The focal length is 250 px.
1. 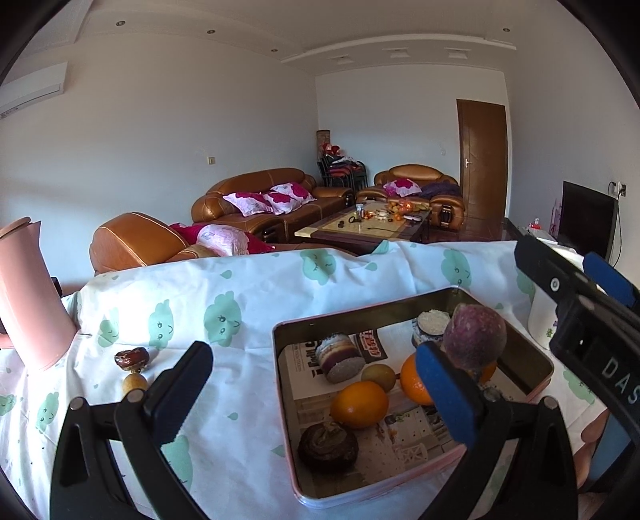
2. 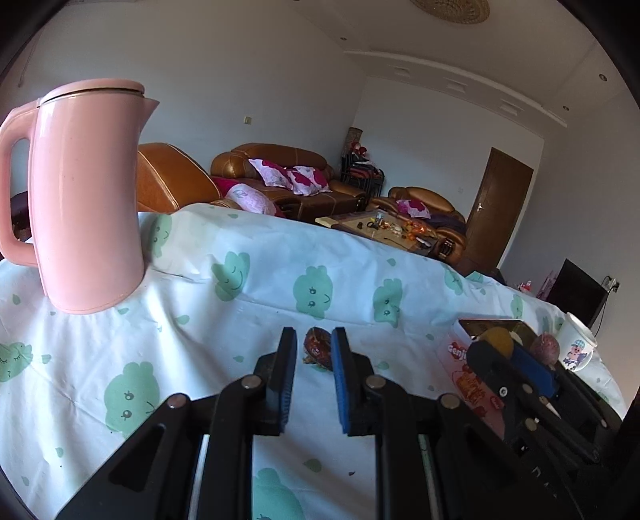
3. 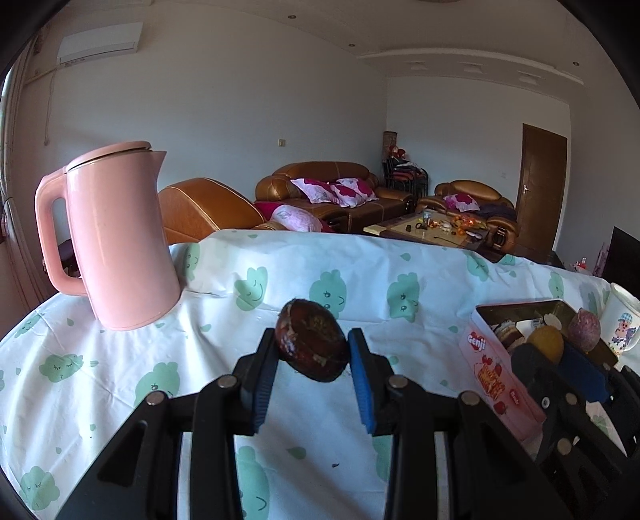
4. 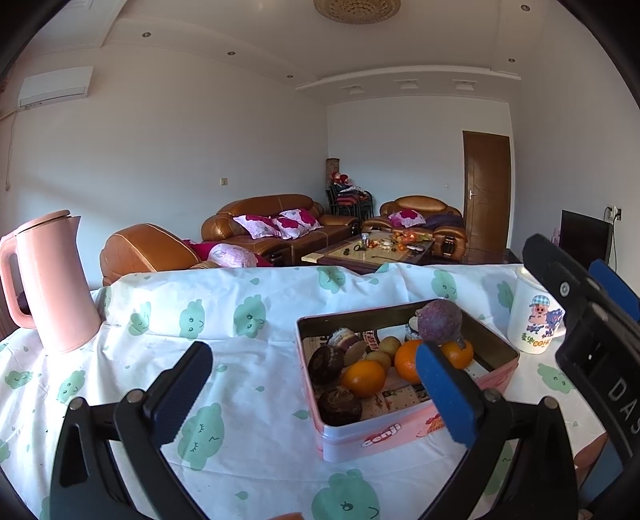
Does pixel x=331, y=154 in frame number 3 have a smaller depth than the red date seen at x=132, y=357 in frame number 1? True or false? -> False.
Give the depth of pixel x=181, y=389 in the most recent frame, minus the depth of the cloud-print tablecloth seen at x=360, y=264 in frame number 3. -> -23 centimeters.
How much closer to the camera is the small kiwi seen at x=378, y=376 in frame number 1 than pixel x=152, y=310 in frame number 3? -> 8 centimeters.
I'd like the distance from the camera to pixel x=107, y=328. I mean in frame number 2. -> 16 centimeters.
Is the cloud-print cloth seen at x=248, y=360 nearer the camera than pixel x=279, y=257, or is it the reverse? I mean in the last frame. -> The cloud-print cloth seen at x=248, y=360.
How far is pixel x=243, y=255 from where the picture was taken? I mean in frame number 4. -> 140 centimeters.
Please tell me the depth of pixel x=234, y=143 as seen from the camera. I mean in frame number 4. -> 266 centimeters.
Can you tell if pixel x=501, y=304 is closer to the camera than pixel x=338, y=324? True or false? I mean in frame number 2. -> False.
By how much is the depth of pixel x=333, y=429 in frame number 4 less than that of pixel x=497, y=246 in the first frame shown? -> 15 centimeters.
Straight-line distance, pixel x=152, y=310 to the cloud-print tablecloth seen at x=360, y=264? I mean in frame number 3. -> 27 centimeters.
